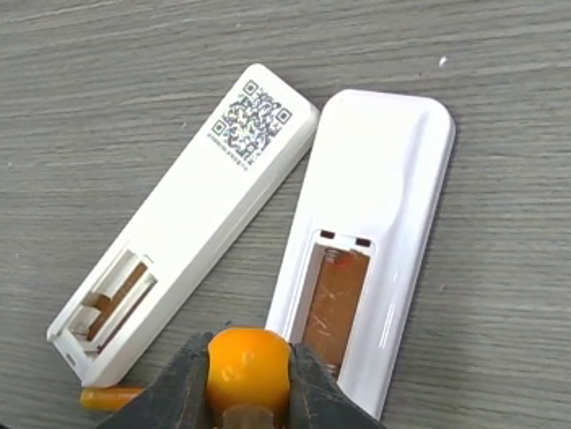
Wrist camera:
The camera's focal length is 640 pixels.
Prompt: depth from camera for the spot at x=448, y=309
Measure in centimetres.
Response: Its depth is about 22.5 cm.

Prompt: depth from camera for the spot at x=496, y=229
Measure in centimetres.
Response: Its depth is about 22.5 cm.

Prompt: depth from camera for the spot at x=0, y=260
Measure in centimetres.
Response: Its depth is about 31.7 cm.

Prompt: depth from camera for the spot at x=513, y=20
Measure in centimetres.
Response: Its depth is about 23.8 cm.

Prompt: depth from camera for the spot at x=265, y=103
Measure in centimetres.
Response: Its depth is about 24.8 cm.

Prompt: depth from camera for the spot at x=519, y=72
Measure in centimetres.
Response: Its depth is about 23.3 cm.

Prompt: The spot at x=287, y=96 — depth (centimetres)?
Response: Maybe 24.5 cm.

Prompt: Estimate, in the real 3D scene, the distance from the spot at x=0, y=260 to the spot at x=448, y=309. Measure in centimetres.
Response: About 22.3 cm, straight-line.

